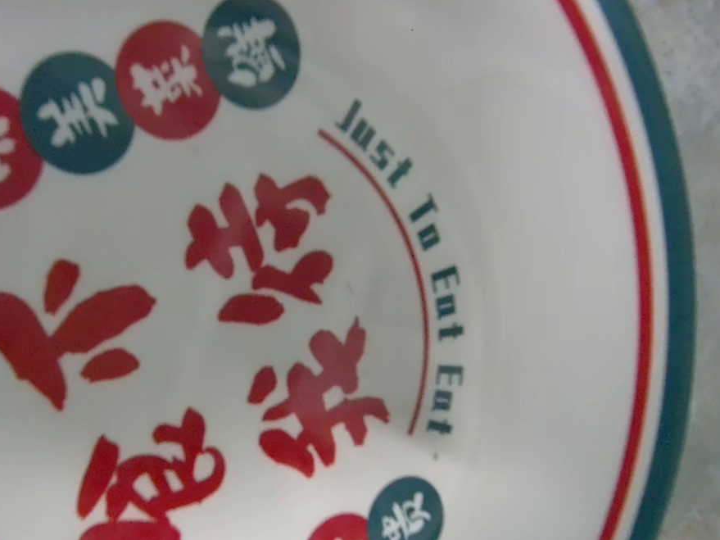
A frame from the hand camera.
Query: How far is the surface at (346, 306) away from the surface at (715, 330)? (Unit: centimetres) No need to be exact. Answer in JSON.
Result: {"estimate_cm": 11}
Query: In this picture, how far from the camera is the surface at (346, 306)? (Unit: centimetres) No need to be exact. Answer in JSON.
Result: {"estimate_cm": 12}
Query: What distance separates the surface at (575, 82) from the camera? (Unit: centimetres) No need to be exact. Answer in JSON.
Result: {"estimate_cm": 13}
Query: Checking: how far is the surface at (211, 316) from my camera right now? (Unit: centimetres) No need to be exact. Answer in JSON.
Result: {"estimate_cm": 10}
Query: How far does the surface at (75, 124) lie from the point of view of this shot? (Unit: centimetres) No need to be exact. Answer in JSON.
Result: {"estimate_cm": 9}
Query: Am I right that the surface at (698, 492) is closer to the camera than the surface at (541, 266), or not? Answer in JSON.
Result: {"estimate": false}
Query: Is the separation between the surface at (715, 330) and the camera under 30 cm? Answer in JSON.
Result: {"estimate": true}
